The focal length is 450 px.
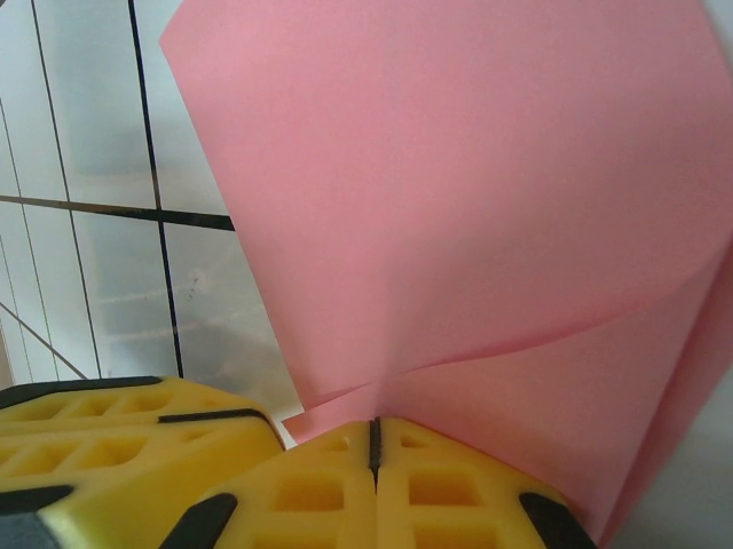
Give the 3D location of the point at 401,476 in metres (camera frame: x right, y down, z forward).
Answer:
(0.005, 0.030, 0.068)

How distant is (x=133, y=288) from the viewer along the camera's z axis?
178mm

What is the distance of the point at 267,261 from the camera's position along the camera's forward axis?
0.368ft

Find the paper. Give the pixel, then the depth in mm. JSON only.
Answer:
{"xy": [482, 207], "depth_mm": 70}

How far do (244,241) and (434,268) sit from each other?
59mm

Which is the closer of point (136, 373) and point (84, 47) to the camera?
point (84, 47)

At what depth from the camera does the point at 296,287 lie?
106 mm

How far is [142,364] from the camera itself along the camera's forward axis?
0.19 m

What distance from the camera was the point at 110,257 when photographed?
0.622 feet

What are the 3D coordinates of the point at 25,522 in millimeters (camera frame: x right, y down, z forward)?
(-51, 37, 67)

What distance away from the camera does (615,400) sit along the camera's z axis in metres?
0.06

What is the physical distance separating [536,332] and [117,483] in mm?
72

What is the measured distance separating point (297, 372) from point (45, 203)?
0.709 ft

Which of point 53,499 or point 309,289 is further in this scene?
point 309,289

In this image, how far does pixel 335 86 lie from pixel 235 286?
6.3 cm

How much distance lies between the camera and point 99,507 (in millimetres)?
71

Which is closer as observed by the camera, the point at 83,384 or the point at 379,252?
the point at 379,252

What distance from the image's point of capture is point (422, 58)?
0.07m
